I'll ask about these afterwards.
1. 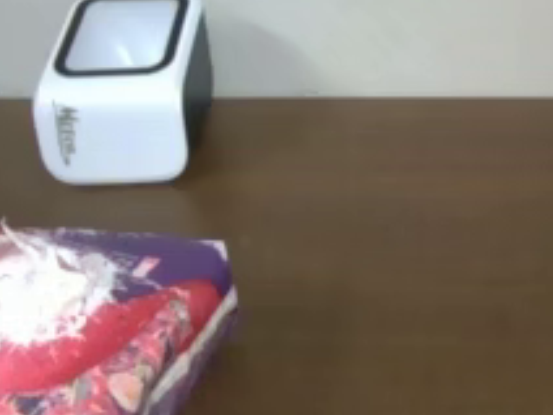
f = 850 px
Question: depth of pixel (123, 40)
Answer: Approximately 22.4 in.

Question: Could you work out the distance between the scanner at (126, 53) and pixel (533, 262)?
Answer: Roughly 11.4 in in a straight line.

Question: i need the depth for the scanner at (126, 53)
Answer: Looks like 22.0 in.

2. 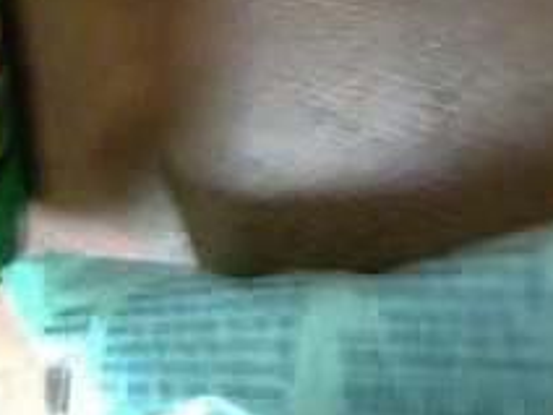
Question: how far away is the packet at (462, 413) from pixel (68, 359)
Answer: Straight line: 2.3 in.

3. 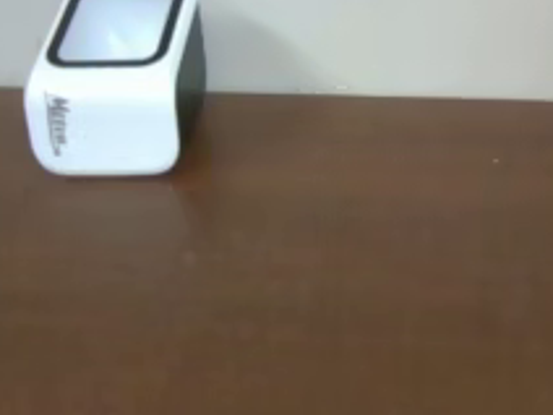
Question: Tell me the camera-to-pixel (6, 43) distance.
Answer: Estimated at 27.4 in.

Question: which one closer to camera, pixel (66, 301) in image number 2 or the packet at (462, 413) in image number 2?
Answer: The nearer one is the packet at (462, 413) in image number 2.

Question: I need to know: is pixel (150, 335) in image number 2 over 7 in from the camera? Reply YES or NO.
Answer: NO.

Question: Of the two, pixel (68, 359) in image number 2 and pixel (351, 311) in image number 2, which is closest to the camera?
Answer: Going with pixel (351, 311) in image number 2.

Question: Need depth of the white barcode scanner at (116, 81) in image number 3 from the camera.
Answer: It's about 21.0 in away.

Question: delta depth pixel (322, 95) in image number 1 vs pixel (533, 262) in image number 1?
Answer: By about 8.9 in.

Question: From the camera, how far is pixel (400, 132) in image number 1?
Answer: About 22.8 in.

